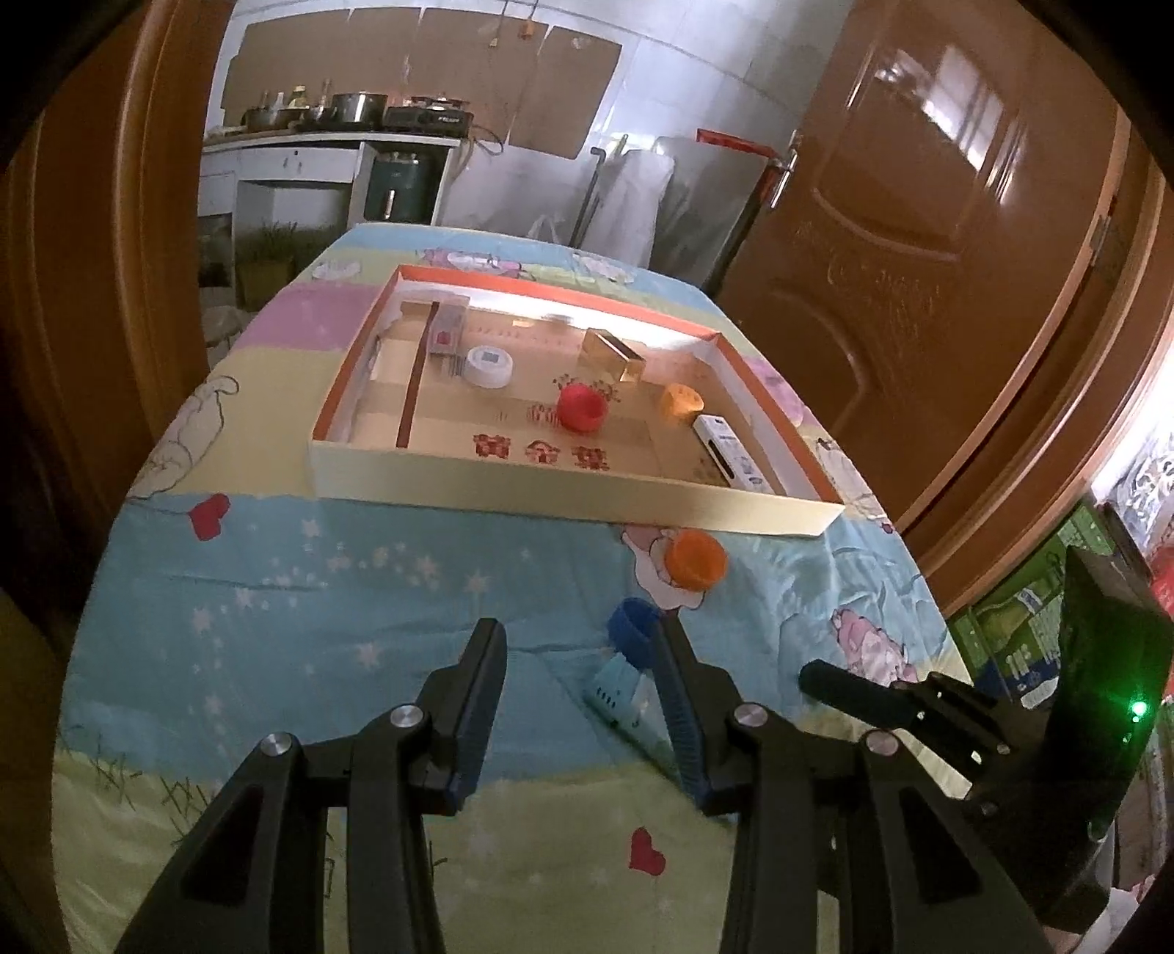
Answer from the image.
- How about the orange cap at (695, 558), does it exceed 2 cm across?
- yes
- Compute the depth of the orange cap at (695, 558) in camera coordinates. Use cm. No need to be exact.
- 21 cm
